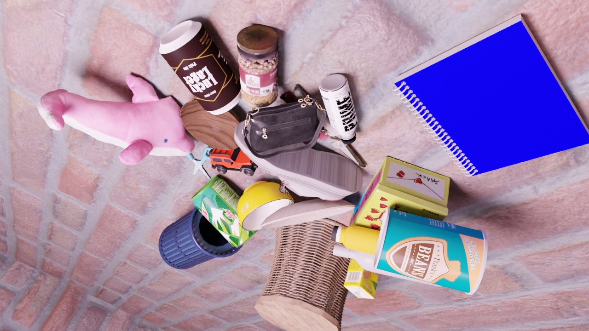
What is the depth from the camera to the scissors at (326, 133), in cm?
69.2
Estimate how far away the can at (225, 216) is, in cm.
91.1
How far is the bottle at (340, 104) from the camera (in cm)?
62.8
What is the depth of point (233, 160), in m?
0.771
